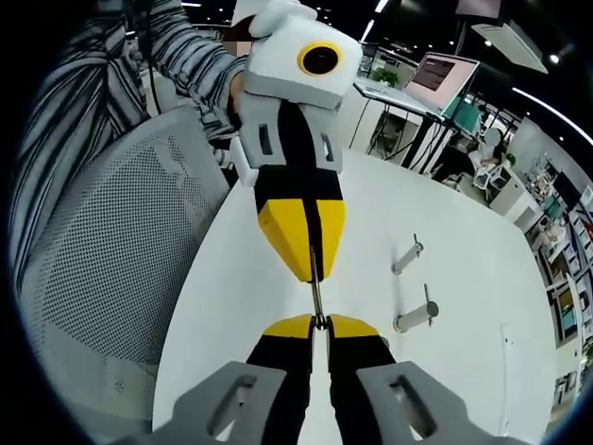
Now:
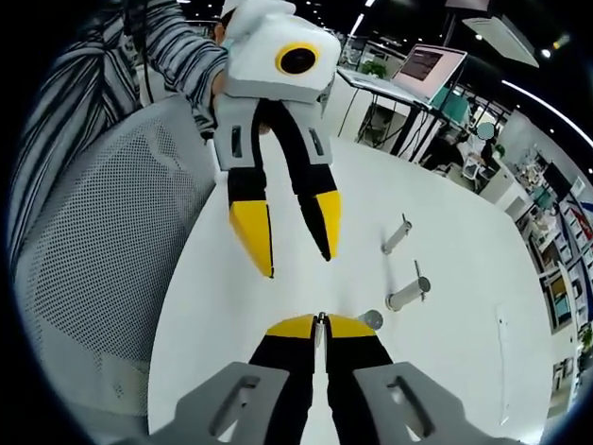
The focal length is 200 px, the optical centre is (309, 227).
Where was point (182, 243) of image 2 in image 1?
[191, 255]
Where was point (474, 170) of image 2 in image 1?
[485, 180]
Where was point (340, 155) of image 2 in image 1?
[351, 166]
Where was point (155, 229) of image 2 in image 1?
[163, 240]
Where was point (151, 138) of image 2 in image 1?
[160, 149]
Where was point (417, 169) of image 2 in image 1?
[429, 183]
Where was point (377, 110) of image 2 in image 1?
[389, 118]
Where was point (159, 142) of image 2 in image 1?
[168, 153]
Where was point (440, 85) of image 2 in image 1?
[453, 96]
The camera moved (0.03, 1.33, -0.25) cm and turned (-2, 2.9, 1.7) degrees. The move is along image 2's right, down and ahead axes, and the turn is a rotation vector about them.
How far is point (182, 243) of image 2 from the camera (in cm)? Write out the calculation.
In image 1: (191, 255)
Lens distortion: too large to triangulate
Depth: about 24.2 cm
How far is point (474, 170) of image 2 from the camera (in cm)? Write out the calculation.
In image 1: (485, 180)
Lens distortion: too large to triangulate
Depth: about 177.2 cm
